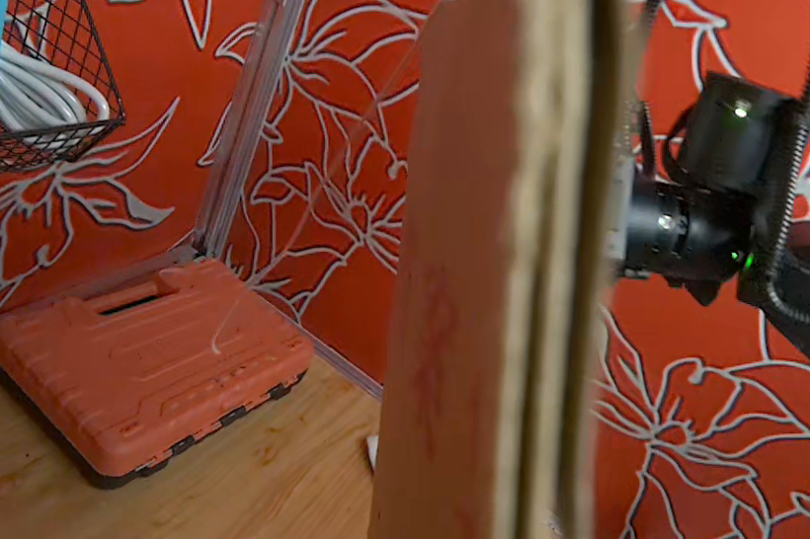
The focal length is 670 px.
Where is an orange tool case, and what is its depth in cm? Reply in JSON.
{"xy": [150, 362], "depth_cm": 66.3}
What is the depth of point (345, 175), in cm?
89.6
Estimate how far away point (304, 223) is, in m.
0.939
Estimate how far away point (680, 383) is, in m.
0.805
